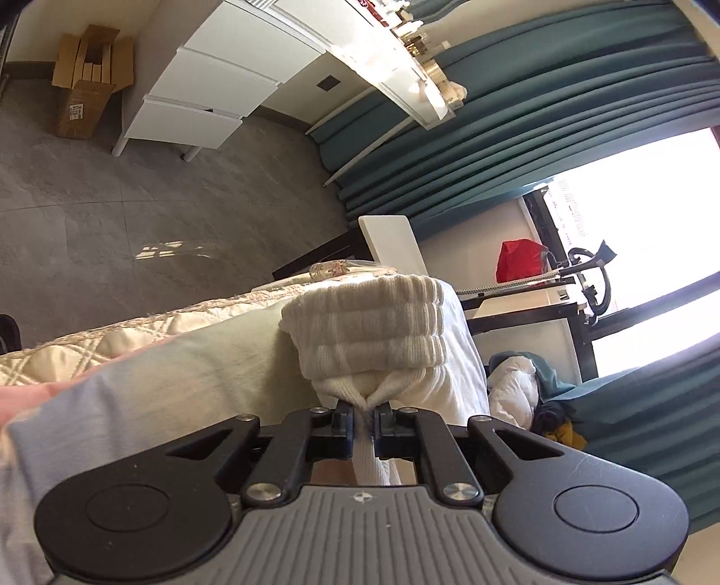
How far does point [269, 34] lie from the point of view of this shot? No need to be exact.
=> 55 cm
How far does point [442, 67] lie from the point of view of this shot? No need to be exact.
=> 129 cm
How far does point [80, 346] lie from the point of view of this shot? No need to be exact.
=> 19 cm
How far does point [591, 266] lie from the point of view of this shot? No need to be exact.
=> 103 cm
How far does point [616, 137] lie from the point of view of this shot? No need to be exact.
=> 101 cm
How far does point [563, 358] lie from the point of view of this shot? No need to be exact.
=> 140 cm
